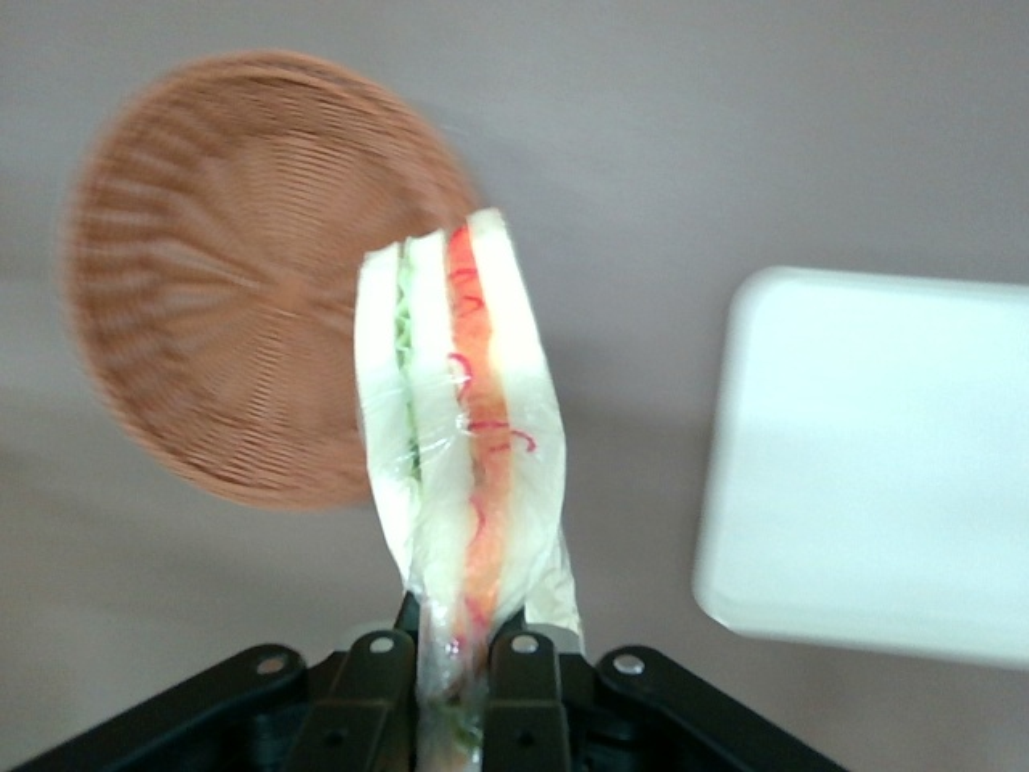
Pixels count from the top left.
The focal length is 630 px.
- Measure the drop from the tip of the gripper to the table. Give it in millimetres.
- 301 mm
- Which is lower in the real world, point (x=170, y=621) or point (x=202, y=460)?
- point (x=170, y=621)
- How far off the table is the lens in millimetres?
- 451 mm
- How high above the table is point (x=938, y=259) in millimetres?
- 0 mm
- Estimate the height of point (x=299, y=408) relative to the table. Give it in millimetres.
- 16 mm
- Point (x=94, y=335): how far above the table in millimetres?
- 48 mm
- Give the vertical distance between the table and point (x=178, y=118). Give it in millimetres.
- 43 mm
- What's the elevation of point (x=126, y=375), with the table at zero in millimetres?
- 41 mm
